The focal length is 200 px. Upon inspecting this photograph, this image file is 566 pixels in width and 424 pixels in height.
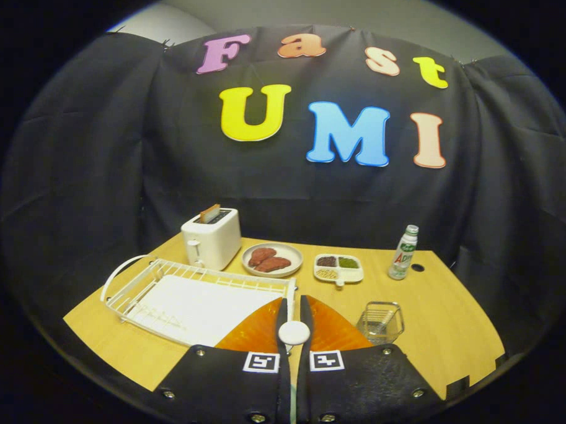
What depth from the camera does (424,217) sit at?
2.436 feet

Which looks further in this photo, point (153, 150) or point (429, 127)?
point (153, 150)

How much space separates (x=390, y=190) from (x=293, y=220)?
0.433 meters

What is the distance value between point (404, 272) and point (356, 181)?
442 millimetres

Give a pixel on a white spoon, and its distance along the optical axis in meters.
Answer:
[293, 332], 0.085 meters

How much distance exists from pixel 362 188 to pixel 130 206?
1102 mm

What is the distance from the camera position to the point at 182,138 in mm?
804

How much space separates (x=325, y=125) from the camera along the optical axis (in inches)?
28.68

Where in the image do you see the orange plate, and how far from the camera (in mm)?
[260,332], 88 mm

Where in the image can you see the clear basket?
(381,322)

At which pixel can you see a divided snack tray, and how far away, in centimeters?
(338, 268), 57.8 centimeters

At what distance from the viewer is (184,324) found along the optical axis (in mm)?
339

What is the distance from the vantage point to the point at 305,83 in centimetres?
68.8

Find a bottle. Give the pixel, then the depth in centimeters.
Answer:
[403, 253], 48.0 centimeters

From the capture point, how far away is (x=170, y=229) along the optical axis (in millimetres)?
928

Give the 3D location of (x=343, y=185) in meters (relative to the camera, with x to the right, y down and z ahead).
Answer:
(0.238, -0.123, 0.779)

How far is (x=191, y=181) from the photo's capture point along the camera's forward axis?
33.54 inches

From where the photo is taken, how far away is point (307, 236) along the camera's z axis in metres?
0.849

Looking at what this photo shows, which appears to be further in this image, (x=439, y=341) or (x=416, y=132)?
(x=416, y=132)

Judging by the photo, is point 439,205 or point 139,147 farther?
point 139,147

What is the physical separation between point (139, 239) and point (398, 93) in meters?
1.513

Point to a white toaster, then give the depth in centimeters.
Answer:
(212, 239), 51.8 centimeters

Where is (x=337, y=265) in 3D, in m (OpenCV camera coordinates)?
(0.167, 0.191, 0.590)
